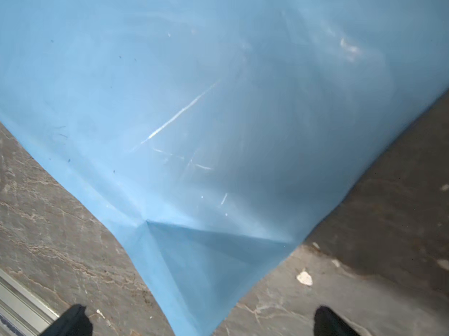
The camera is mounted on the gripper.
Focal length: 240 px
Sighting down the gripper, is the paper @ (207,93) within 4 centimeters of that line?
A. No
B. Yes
A.

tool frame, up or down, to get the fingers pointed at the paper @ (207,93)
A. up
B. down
A.

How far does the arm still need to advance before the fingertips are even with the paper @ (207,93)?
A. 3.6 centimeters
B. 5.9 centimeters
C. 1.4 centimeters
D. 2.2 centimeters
B.

